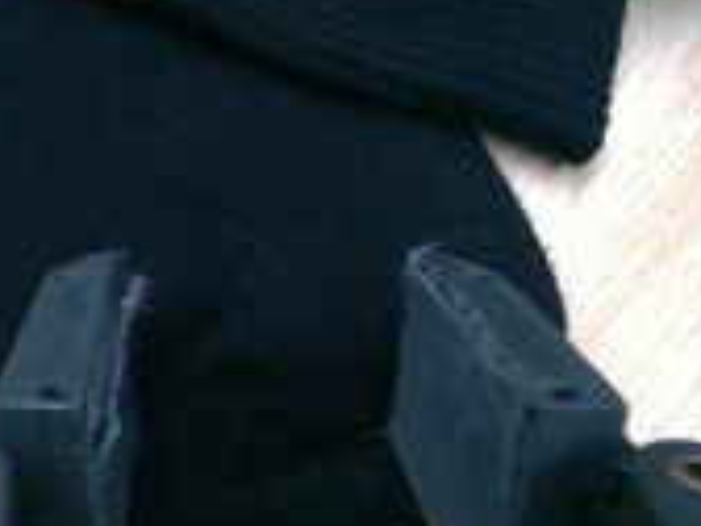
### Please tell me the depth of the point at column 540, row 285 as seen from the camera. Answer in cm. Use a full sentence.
From the lens, the point at column 540, row 285 is about 12.8 cm away.

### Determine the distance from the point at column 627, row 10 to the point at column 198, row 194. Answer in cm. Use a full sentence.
The distance of the point at column 627, row 10 from the point at column 198, row 194 is about 8.3 cm.

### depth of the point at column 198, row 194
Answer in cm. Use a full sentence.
The point at column 198, row 194 has a depth from the camera of 11.5 cm.

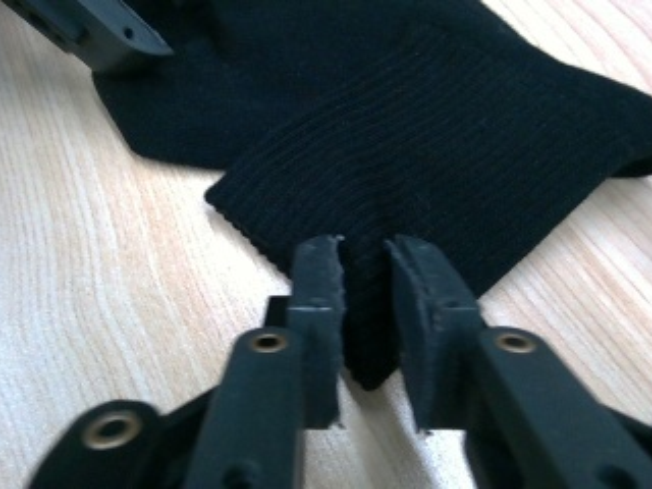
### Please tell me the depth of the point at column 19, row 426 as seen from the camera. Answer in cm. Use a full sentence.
From the lens, the point at column 19, row 426 is about 9.7 cm away.

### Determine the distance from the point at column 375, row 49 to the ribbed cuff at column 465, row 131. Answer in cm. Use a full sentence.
The distance of the point at column 375, row 49 from the ribbed cuff at column 465, row 131 is about 4.3 cm.

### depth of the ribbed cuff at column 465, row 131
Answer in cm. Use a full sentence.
The ribbed cuff at column 465, row 131 has a depth from the camera of 11.4 cm.

